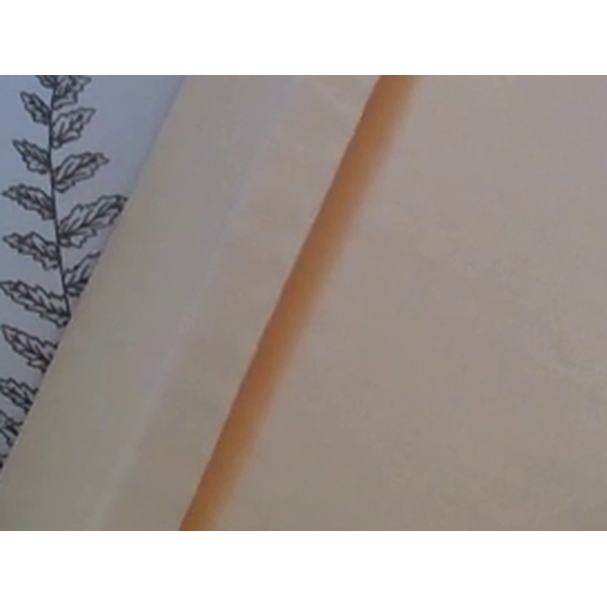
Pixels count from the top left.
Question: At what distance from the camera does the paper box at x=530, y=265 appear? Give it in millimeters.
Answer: It's roughly 80mm from the lens.

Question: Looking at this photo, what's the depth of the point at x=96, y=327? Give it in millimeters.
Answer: Roughly 84mm.

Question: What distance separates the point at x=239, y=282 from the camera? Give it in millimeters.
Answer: About 67mm from the camera.

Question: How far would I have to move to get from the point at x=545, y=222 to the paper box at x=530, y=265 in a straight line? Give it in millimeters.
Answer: I get 4mm.

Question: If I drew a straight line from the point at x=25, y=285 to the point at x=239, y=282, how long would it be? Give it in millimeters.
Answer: Close to 39mm.

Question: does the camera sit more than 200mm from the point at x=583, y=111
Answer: no

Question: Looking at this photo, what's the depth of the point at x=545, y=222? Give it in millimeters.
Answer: Approximately 80mm.

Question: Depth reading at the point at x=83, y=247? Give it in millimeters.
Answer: Approximately 97mm.

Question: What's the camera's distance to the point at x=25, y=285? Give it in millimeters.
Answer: 95mm from the camera.

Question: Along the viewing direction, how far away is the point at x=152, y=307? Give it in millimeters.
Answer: Close to 73mm.

